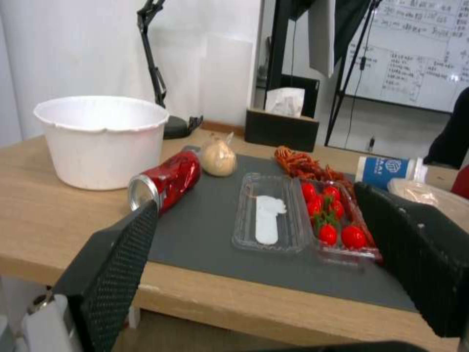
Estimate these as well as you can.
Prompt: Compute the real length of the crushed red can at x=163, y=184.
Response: Around 0.138 m.

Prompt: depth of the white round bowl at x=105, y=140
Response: Around 0.379 m.

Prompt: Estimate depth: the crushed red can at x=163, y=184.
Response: Around 0.357 m.

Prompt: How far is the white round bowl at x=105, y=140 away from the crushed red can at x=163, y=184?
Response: Around 0.116 m.

